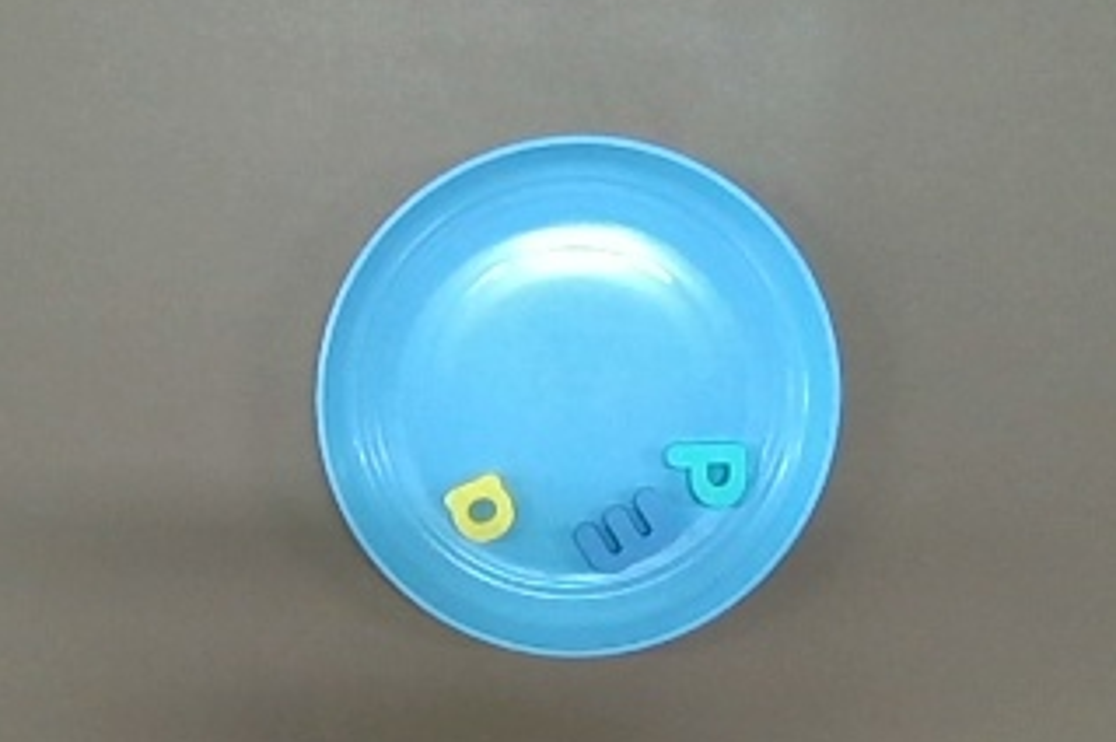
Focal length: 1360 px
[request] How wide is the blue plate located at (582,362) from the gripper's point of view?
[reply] Just about 20 centimetres.
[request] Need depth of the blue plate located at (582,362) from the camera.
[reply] Somewhere near 53 centimetres.
